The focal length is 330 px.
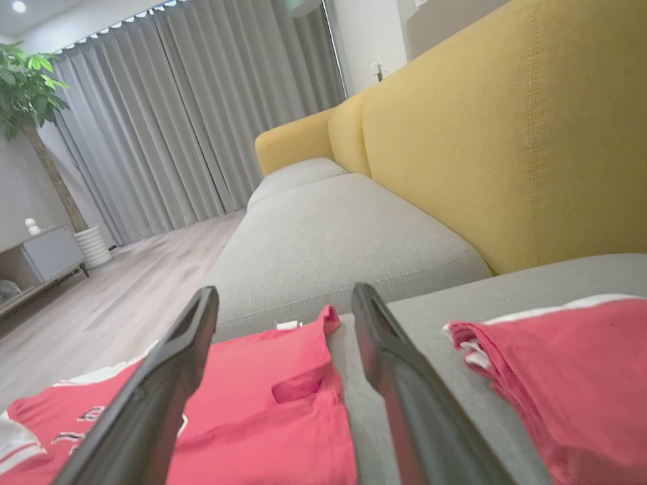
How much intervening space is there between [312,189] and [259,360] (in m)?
1.040

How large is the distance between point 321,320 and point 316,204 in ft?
2.328

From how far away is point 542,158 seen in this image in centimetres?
47.5

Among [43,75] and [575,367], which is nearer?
[575,367]

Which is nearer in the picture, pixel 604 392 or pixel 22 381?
pixel 604 392

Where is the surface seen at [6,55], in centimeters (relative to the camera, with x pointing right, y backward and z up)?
(-250.7, -236.7, 150.9)

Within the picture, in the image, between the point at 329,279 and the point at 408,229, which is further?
the point at 408,229

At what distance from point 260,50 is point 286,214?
2864 mm

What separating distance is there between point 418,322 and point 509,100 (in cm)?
33.9

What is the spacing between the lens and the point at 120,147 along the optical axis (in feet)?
10.956

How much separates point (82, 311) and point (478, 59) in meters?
2.228

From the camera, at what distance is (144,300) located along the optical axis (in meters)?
1.711

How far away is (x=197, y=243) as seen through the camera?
8.783 ft

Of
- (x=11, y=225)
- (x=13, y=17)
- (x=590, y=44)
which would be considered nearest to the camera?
(x=590, y=44)

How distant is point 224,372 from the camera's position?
332mm

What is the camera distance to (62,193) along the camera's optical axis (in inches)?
108.98

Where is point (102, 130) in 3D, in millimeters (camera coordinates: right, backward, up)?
(-2292, -3273, 1181)

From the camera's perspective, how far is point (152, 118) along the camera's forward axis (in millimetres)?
3296

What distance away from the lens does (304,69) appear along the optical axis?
3.321 meters

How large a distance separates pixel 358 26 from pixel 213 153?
1879mm

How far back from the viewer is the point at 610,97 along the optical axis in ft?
1.432

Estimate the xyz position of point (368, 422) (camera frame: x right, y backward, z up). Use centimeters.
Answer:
(3.3, -23.3, -12.8)

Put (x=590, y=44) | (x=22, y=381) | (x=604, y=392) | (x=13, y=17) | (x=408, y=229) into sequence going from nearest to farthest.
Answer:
(x=604, y=392) < (x=590, y=44) < (x=408, y=229) < (x=22, y=381) < (x=13, y=17)
